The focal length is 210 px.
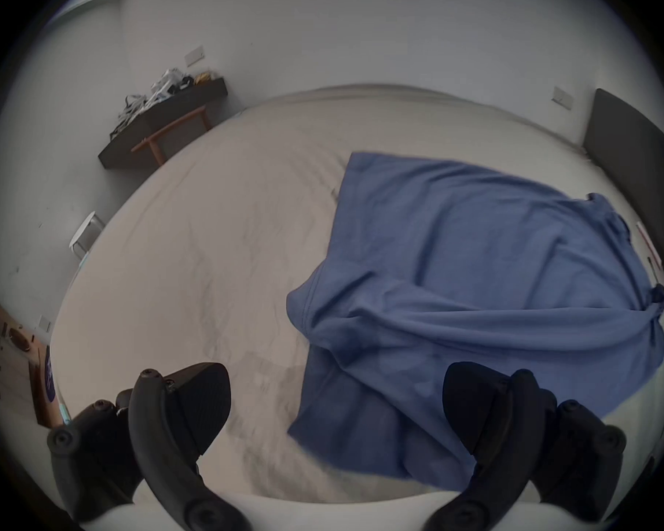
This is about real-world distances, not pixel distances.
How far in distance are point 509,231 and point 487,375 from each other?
7.94 inches

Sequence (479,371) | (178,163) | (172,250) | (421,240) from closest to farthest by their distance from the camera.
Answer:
(479,371), (421,240), (172,250), (178,163)

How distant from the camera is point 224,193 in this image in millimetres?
284

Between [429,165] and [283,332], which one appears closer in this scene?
[283,332]

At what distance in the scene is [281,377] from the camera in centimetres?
12.8

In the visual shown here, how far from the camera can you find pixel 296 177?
0.912 ft

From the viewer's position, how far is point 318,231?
0.679 ft

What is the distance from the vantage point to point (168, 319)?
0.164m

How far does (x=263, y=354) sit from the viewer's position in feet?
0.456

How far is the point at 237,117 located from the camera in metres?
0.712

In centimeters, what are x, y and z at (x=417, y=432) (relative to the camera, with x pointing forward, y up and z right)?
(9.4, -10.3, 5.2)

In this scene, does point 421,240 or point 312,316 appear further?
point 421,240

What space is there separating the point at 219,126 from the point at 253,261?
2.795 feet

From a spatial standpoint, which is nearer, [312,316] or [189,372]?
[189,372]

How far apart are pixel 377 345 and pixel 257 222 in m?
0.185

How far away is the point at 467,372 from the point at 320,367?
9.3 cm

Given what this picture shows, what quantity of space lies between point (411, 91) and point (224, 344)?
1098mm

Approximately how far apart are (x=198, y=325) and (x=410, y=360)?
0.176 m

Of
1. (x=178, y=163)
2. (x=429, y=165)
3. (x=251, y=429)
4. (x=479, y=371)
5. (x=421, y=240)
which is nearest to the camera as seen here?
(x=479, y=371)

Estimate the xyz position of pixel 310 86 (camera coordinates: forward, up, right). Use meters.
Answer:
(0.858, 0.981, -0.127)

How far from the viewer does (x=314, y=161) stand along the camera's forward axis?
0.995 feet

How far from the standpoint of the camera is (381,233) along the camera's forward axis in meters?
0.194

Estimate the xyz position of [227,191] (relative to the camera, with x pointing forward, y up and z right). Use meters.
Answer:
(0.286, 0.115, -0.162)
